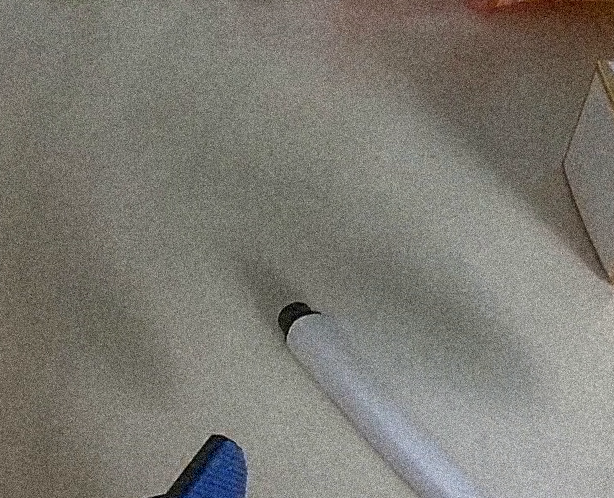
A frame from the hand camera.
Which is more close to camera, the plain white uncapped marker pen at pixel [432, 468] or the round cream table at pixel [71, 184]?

the plain white uncapped marker pen

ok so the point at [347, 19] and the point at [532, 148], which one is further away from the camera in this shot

the point at [347, 19]

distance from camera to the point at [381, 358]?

5.3 in

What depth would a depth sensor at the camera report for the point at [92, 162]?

7.8 in

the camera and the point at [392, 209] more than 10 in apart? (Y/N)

N

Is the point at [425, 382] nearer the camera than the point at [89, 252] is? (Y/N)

Y

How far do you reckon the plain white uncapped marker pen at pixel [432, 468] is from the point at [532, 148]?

4.2 in

